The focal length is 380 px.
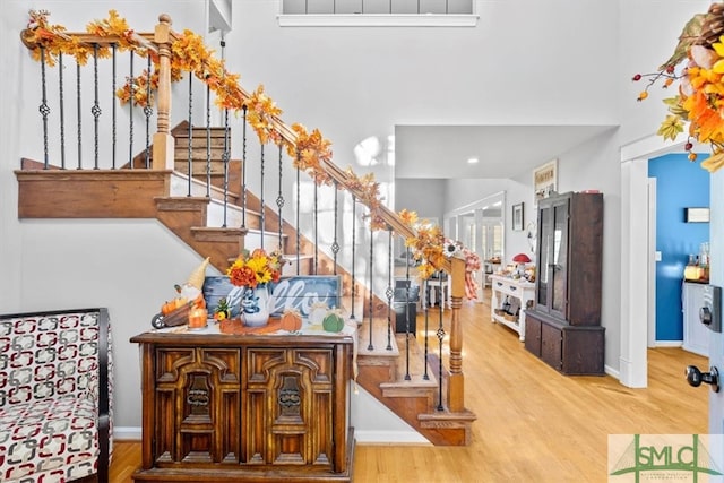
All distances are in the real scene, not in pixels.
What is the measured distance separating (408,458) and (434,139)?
120 inches

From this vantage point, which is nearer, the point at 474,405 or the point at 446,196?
the point at 474,405

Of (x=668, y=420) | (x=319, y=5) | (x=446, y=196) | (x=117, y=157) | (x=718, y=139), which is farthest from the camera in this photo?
(x=446, y=196)

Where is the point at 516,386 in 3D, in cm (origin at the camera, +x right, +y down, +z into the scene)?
(142, 133, 348)

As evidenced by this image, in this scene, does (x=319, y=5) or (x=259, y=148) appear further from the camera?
(x=319, y=5)

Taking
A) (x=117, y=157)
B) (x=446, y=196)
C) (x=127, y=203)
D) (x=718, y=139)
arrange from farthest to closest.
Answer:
(x=446, y=196), (x=117, y=157), (x=127, y=203), (x=718, y=139)

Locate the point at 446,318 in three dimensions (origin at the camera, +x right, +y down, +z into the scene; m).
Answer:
(1.49, 1.36, 6.70)

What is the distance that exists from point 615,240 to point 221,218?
3647 millimetres

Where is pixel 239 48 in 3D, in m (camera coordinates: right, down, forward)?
(-1.18, -1.86, 3.64)

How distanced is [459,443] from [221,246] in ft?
6.51

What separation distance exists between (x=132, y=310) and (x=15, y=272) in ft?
2.40

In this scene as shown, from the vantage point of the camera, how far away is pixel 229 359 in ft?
6.54

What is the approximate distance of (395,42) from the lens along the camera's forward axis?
11.8 ft

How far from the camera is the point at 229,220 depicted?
2.75 metres

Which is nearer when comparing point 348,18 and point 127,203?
point 127,203

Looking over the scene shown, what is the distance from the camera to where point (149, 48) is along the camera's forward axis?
2.40 meters

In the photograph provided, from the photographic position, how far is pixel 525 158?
5.05m

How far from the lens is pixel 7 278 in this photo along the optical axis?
2311mm

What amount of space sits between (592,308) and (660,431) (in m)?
1.37

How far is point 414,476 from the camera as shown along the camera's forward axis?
7.00ft

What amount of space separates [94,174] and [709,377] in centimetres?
303

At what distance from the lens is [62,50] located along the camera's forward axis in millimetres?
2404

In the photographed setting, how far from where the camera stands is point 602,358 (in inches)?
150
